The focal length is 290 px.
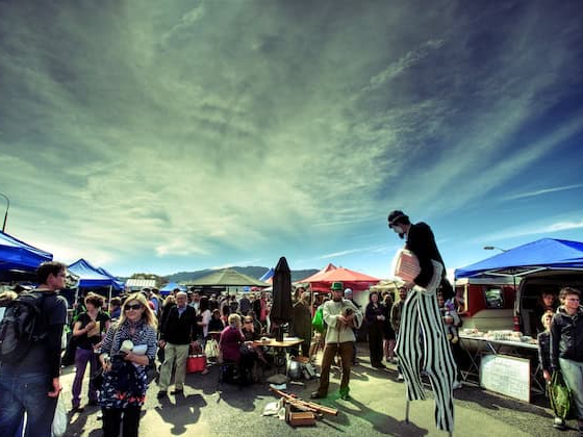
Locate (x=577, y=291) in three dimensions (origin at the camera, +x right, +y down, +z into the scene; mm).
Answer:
(4400, 1139, 4614)

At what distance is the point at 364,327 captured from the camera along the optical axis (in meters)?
12.2

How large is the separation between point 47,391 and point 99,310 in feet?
9.79

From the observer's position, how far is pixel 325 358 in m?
5.54

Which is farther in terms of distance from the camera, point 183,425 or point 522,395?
point 522,395

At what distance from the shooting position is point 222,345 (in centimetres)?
674

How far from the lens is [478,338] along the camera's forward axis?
678 centimetres

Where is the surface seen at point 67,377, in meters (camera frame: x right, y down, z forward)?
(-5.56, 3.93, 6.95)

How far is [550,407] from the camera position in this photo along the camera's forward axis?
5434 millimetres

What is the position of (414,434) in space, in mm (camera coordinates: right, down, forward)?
(1768, 3119, 4223)

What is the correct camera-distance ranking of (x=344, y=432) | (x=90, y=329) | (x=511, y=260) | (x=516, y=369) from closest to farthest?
(x=344, y=432) → (x=90, y=329) → (x=516, y=369) → (x=511, y=260)

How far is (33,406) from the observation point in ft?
8.63

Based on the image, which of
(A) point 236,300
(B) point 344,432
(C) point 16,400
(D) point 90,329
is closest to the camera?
(C) point 16,400

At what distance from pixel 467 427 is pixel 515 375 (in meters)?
2.30

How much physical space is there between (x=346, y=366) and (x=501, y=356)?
356 centimetres

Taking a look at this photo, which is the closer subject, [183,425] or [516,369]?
[183,425]

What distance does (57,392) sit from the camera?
2750 millimetres

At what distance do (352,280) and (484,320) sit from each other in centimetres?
514

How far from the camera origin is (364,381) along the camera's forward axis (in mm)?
6827

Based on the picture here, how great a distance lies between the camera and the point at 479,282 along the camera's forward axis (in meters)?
10.7

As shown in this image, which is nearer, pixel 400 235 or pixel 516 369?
pixel 400 235

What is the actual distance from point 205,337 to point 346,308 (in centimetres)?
604

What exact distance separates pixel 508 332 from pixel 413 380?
5.69m
